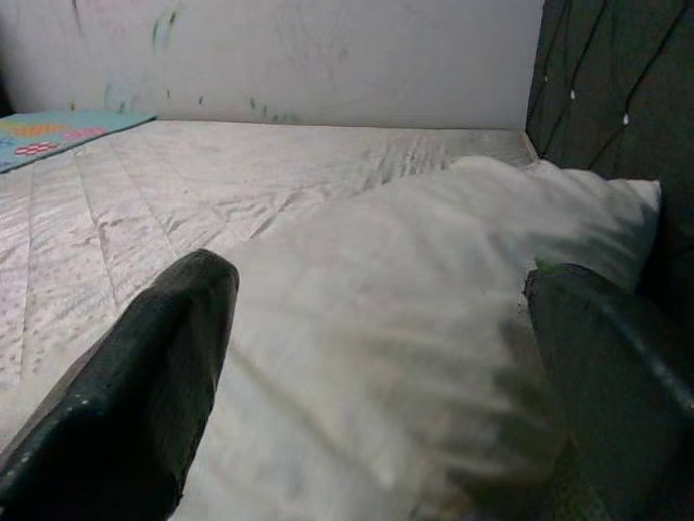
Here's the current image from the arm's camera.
deeper of the point at (26, 157) and the pillow at (412, 327):
The point at (26, 157).
the point at (642, 231) or the point at (369, 371) in front:
The point at (369, 371).
greater camera distance (the point at (509, 318), the point at (572, 427)):
The point at (509, 318).
deeper of the point at (116, 144) and the point at (356, 447):
The point at (116, 144).
